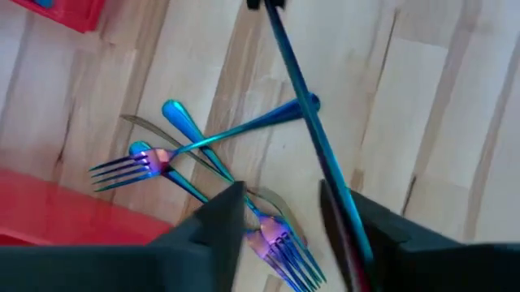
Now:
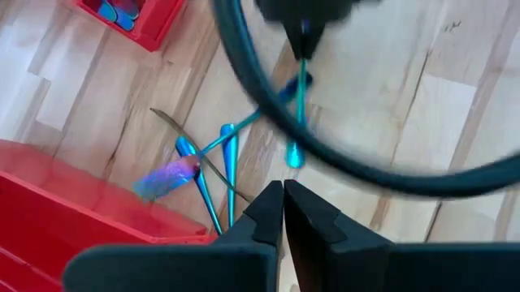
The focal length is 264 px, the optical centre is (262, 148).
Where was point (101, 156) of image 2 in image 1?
[47, 158]
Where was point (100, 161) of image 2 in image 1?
[46, 164]
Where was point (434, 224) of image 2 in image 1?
[409, 198]
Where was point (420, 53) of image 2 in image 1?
[388, 14]
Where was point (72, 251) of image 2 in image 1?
hidden
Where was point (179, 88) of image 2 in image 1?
[126, 74]
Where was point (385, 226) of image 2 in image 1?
hidden
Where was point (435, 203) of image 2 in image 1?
[410, 176]
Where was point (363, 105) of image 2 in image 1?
[330, 77]
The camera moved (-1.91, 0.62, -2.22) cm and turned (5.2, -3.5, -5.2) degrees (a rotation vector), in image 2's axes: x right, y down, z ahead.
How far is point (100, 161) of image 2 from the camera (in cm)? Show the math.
Same point in image 1: (46, 164)
Lens distortion: small
With the camera's turn undone = (46, 164) rotated by (-5.2, 3.5, 5.2) degrees = (69, 169)
Disparity in x = 69 - 100 = -31 px
Pixels from centre = 69 - 262 = -193 px
Depth = (focal length * move right - pixels from centre * move ahead) / disparity = (264 * (-1.91) - (-193) * (-2.22)) / (-31) = (-504.24 - 428.46) / (-31) = -932.7 / (-31) = 30.1 cm
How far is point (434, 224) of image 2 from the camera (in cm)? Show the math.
Same point in image 1: (409, 198)
Lens distortion: small
With the camera's turn undone = (409, 198) rotated by (-5.2, 3.5, 5.2) degrees = (428, 241)
Disparity in y = 241 - 224 = 17 px
Pixels from centre = 241 - 148 = 93 px
Depth = (focal length * move down - pixels from centre * move ahead) / disparity = (264 * 0.62 - 93 * (-2.22)) / 17 = (163.68 - (-206.46)) / 17 = 370.14 / 17 = 21.8 cm
